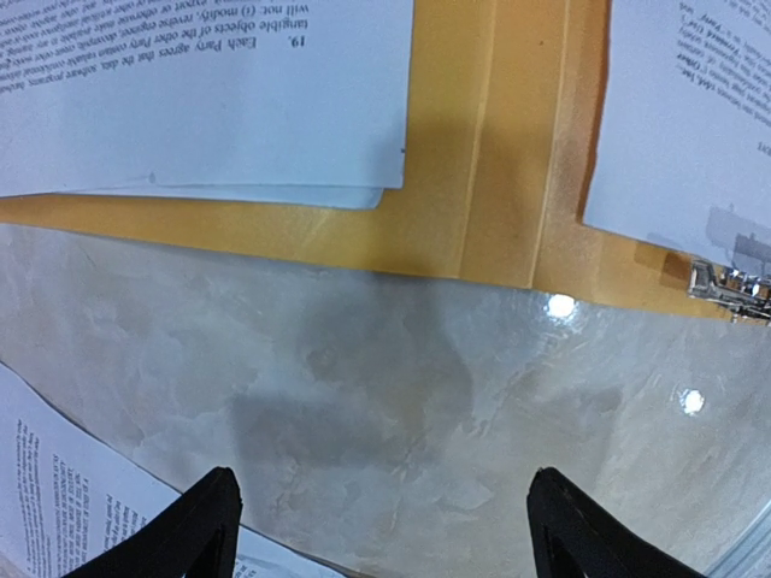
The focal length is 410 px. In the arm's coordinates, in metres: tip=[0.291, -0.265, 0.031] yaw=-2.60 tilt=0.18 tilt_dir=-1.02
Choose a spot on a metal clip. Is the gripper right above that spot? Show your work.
Metal clip: pixel (740, 292)
Going straight down, the gripper lands at: (383, 427)
Gap right in the picture ≈ 0.117 m
Gap up in the picture ≈ 0.047 m
Picture right, in the arm's axes = (cos(yaw), sin(yaw)) = (cos(-2.60), sin(-2.60)) = (-0.857, -0.516)
Picture up, in the arm's axes = (-sin(yaw), cos(yaw)) = (0.516, -0.857)
Move = gap right * picture right + gap up * picture up = 0.117 * (-0.857, -0.516) + 0.047 * (0.516, -0.857) = (-0.076, -0.101) m
Goal = tip + move = (0.291, -0.265) + (-0.076, -0.101) = (0.215, -0.366) m
Distance to move = sqrt((-0.076)^2 + (-0.101)^2) = 0.126 m
Lined up (within 0.02 m)? 0.126 >= 0.02, so no
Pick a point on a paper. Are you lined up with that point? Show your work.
Paper: pixel (76, 499)
Going straight down, the gripper lands at: (383, 427)
Gap right in the picture ≈ -0.142 m
Gap up in the picture ≈ -0.058 m
Picture right, in the arm's axes = (cos(yaw), sin(yaw)) = (cos(-2.60), sin(-2.60)) = (-0.857, -0.516)
Picture up, in the arm's axes = (-sin(yaw), cos(yaw)) = (0.516, -0.857)
Move = gap right * picture right + gap up * picture up = -0.142 * (-0.857, -0.516) + (-0.058) * (0.516, -0.857) = (0.092, 0.123) m
Goal = tip + move = (0.291, -0.265) + (0.092, 0.123) = (0.383, -0.142) m
Distance to move = sqrt(0.092^2 + 0.123^2) = 0.154 m
Lined up (within 0.02 m)? 0.154 >= 0.02, so no
